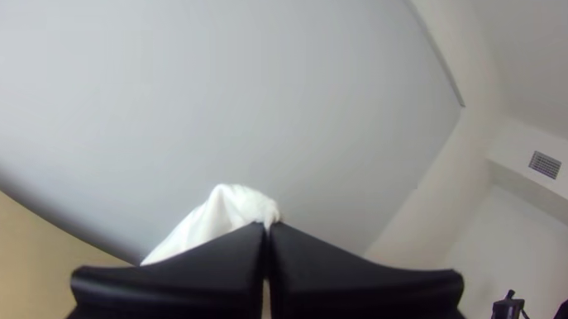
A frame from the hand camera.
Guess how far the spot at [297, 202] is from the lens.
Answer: 100.6 cm
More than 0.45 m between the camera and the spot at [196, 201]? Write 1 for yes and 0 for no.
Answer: 1
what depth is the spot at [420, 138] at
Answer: 119.2 cm
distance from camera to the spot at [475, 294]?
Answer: 155.6 cm
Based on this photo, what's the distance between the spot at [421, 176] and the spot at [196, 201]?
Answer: 104.6 cm
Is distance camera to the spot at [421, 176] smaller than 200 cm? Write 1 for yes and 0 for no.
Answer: 1
